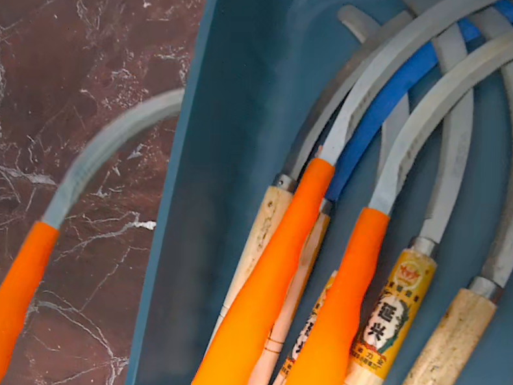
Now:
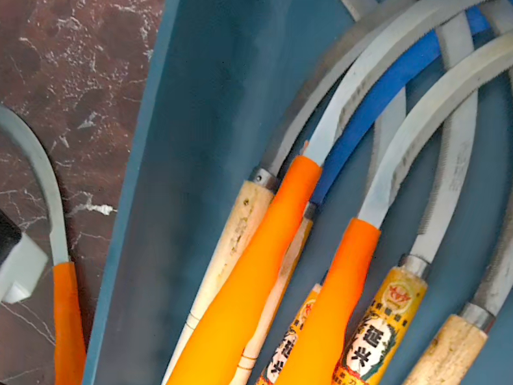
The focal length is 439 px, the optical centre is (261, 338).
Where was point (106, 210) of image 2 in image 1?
[150, 225]
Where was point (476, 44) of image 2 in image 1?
[469, 49]
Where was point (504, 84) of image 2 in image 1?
[497, 82]
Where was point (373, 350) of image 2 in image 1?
[387, 325]
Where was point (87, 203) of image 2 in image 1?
[135, 221]
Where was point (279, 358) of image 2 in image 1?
[302, 339]
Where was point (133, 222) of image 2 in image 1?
[171, 221]
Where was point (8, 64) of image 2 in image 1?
[71, 112]
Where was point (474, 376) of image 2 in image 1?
[488, 348]
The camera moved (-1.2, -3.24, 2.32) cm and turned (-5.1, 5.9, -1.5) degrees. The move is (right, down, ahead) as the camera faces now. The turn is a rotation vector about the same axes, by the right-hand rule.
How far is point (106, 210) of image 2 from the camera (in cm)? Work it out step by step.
Same point in image 1: (150, 225)
Lens distortion: small, but non-square pixels can throw off triangulation
Estimated depth ~ 29.8 cm
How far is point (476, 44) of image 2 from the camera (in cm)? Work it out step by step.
Same point in image 1: (469, 49)
Lens distortion: small, but non-square pixels can throw off triangulation
Estimated depth ~ 22.3 cm
